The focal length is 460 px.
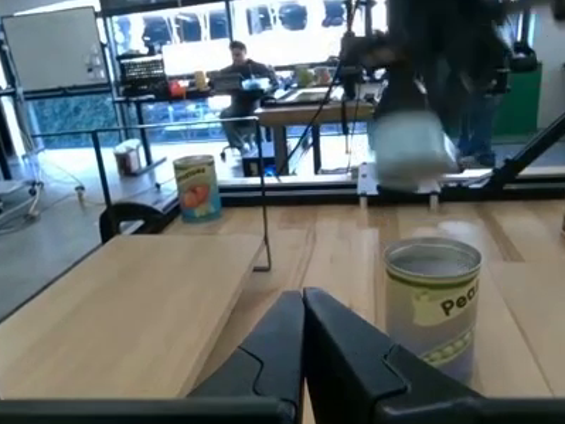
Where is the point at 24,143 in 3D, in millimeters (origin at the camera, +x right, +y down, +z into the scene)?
(-2419, -638, 4178)

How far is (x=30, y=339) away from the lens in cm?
36.2

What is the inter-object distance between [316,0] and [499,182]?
336.7 cm

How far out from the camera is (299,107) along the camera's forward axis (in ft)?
6.603

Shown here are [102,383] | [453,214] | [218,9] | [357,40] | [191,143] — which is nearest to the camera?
[102,383]

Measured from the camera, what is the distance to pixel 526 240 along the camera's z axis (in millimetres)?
573

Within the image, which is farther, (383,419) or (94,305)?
(94,305)

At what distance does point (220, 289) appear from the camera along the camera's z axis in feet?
1.387

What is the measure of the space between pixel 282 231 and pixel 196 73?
11.704 ft

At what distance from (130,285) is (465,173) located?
0.574 meters

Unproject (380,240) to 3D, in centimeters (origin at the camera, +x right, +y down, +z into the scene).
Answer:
(12.6, 3.7, 60.7)

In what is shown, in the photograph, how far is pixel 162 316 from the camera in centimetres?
38.4

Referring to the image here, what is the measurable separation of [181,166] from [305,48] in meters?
3.339

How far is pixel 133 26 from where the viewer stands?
397.3 cm

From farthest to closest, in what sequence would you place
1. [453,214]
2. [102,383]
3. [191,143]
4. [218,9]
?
1. [191,143]
2. [218,9]
3. [453,214]
4. [102,383]

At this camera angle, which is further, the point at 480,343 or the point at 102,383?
the point at 480,343

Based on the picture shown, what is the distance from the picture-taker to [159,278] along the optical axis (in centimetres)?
45.3

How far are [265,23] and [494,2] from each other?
3.712 metres

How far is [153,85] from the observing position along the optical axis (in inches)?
158.88

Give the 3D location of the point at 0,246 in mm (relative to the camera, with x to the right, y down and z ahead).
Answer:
(-1860, 223, 2906)

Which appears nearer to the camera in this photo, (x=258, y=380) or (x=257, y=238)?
(x=258, y=380)

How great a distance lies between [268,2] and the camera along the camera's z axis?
3.717 m

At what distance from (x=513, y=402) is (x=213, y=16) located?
4206mm
